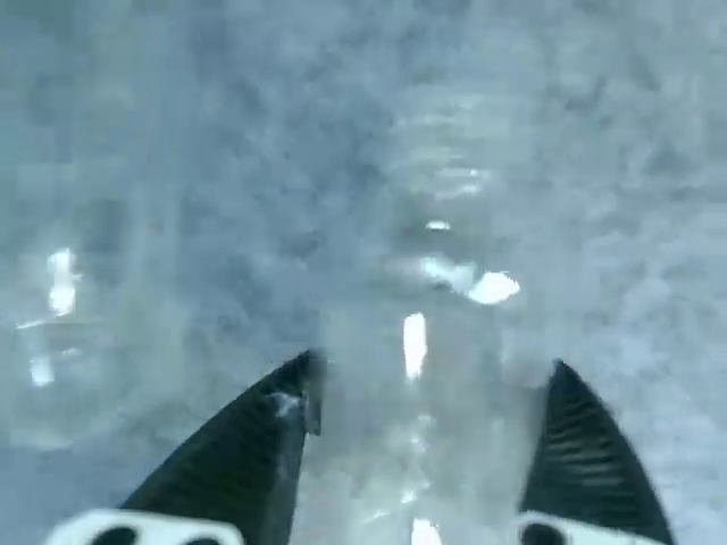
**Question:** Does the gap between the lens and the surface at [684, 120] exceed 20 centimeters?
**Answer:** no

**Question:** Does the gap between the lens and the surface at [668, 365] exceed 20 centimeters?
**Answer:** no

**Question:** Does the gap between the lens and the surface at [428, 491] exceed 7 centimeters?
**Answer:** yes

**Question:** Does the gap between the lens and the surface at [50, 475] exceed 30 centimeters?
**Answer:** no

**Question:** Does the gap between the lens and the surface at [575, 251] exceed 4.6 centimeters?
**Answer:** yes

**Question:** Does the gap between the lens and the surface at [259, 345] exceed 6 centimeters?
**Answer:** yes

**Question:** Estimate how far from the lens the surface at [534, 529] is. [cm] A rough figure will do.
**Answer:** 8 centimeters

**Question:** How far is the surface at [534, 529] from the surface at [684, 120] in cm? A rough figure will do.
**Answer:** 8 centimeters

